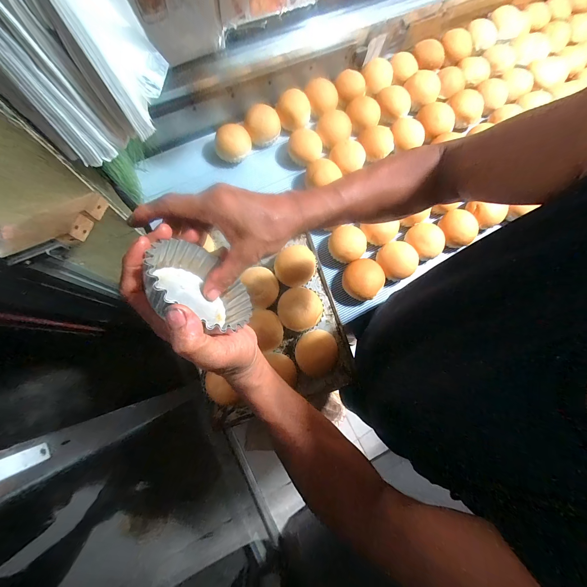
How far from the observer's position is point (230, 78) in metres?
0.601

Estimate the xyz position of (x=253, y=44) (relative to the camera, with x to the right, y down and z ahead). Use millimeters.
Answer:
(-90, -561, 584)

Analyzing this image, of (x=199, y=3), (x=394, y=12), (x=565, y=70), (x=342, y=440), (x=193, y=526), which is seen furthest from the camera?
(x=193, y=526)

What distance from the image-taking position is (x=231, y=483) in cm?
118.6

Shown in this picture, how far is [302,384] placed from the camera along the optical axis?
0.563 m

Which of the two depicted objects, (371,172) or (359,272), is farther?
(359,272)

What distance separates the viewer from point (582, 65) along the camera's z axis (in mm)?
749

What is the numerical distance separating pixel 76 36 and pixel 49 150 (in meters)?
0.156

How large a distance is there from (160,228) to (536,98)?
3.262ft

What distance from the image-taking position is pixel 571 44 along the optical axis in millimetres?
772

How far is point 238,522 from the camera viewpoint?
1.124 metres

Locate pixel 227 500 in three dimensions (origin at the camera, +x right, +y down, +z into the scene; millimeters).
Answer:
(-292, 922, 1157)

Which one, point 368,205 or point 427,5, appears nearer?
point 368,205

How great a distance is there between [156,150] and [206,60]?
0.773 feet

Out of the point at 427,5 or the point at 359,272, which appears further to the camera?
the point at 427,5

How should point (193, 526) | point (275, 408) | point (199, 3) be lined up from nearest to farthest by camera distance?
point (275, 408)
point (199, 3)
point (193, 526)

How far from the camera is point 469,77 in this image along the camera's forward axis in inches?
27.89

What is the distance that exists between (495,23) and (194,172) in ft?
3.178

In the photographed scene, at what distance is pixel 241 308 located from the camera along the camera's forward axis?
0.850 ft

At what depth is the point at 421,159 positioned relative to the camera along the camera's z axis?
31.0cm

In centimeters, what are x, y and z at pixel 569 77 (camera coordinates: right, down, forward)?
(79.0, -62.0, 74.5)

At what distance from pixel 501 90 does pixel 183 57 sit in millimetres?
822

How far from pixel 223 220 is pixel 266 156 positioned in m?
0.513
